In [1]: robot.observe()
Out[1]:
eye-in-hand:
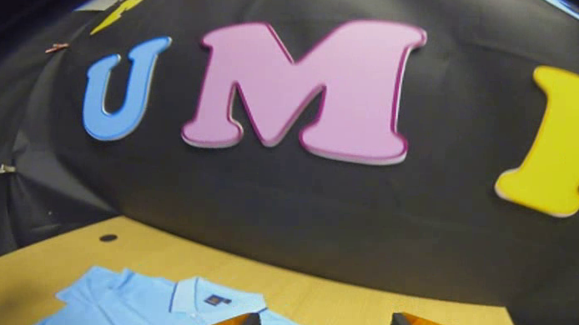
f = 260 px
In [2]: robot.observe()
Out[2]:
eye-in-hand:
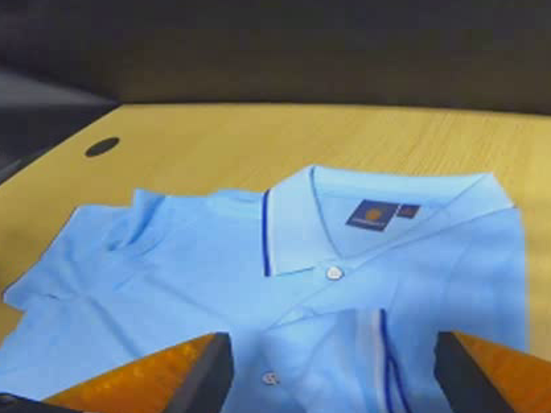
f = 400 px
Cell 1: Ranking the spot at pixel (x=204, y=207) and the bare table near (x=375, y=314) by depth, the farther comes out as the spot at pixel (x=204, y=207).
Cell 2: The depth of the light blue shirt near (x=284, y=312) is 23.3 centimeters.
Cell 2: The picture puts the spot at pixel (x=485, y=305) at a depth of 19.5 centimeters.
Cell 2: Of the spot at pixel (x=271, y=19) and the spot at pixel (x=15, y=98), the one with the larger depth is the spot at pixel (x=15, y=98).
